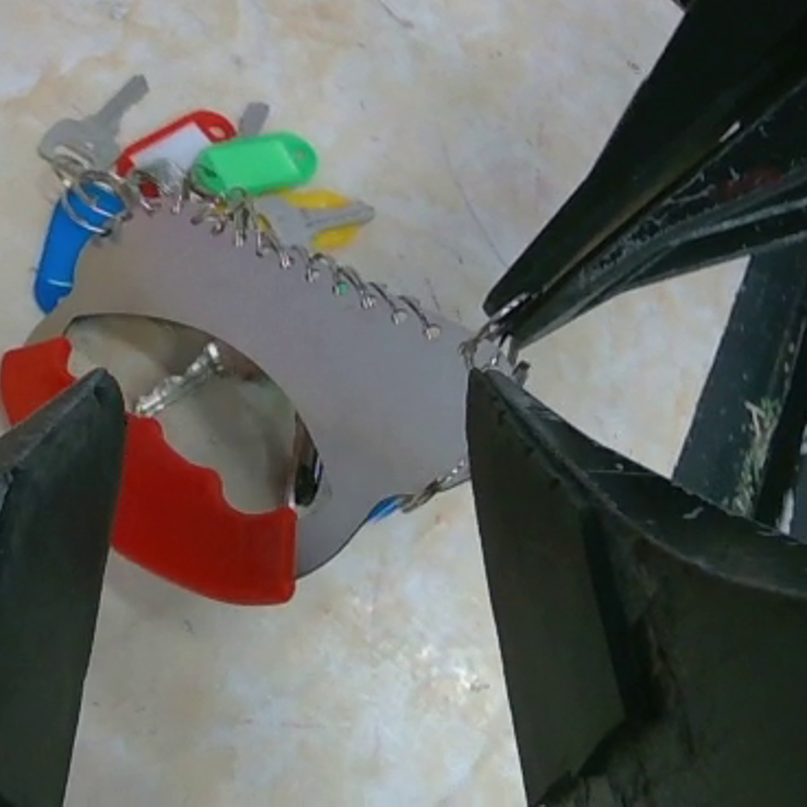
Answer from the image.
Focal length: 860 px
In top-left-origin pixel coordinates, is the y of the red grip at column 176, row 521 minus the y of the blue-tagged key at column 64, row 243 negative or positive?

positive

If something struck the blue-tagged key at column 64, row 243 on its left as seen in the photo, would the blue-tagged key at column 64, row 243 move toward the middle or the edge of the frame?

the middle

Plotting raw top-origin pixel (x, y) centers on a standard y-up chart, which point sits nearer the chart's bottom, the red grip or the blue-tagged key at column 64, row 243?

the blue-tagged key

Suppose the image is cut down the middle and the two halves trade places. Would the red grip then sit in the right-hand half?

yes

